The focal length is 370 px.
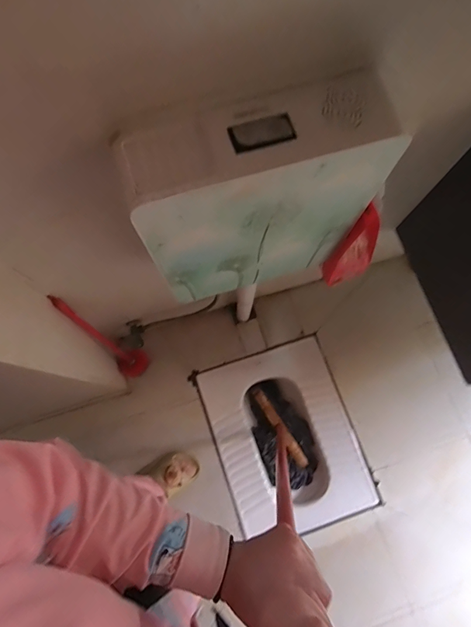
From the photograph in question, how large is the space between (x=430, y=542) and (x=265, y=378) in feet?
2.350

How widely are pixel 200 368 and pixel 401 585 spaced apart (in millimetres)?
909

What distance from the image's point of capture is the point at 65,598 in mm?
217

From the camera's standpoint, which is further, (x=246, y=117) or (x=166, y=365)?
(x=166, y=365)

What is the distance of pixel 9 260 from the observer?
0.655 metres

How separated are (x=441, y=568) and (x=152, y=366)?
43.35 inches

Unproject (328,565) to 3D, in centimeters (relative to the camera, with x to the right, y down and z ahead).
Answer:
(28.8, 78.0, 114.8)

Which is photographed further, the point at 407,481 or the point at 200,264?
the point at 407,481

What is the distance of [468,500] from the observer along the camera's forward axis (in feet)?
3.884

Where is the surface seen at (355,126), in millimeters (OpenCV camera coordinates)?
(149, -232, 462)

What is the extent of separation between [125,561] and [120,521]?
0.030 meters

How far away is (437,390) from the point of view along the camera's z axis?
1.269m

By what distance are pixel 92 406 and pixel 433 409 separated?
115.5cm

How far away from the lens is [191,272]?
66.6 centimetres

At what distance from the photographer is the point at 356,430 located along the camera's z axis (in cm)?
126.3

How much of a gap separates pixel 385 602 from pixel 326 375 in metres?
0.689

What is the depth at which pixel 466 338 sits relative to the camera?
907 millimetres

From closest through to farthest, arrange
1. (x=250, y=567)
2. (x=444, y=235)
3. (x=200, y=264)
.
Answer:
(x=250, y=567)
(x=200, y=264)
(x=444, y=235)

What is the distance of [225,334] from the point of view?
50.73 inches

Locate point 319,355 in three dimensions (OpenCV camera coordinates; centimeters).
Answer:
(29.9, 15.1, 132.3)

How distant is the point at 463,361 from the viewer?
38.16 inches

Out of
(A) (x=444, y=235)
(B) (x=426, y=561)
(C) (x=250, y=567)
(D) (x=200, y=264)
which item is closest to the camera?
(C) (x=250, y=567)

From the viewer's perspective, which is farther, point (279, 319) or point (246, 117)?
point (279, 319)
